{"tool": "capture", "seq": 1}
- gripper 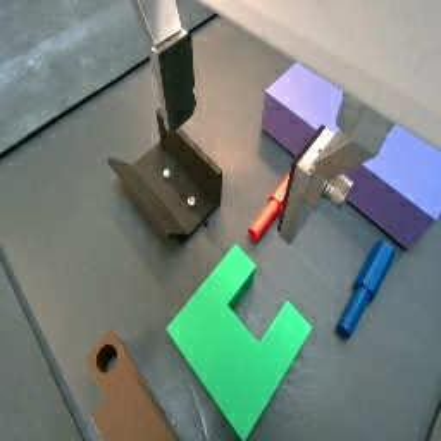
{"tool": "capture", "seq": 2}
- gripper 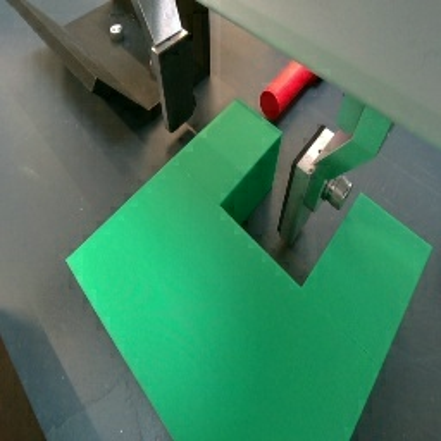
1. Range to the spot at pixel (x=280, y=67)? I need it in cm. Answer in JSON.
{"result_cm": 20.4}
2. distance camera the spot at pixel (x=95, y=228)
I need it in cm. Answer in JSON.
{"result_cm": 14.4}
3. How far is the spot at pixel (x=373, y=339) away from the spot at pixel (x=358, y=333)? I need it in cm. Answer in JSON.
{"result_cm": 0.4}
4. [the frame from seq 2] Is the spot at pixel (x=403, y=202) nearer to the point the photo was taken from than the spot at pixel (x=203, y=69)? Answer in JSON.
{"result": true}
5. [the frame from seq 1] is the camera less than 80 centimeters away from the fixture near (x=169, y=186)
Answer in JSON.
{"result": true}
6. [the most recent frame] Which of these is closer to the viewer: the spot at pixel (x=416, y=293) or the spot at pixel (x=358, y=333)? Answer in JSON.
{"result": "spot at pixel (x=358, y=333)"}
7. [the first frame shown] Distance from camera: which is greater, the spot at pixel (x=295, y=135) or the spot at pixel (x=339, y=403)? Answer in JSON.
{"result": "spot at pixel (x=295, y=135)"}
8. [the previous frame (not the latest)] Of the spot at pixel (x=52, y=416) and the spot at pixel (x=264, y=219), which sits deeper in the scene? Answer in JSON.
{"result": "spot at pixel (x=264, y=219)"}
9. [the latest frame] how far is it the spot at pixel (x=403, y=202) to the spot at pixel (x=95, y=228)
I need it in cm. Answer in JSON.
{"result_cm": 16.9}
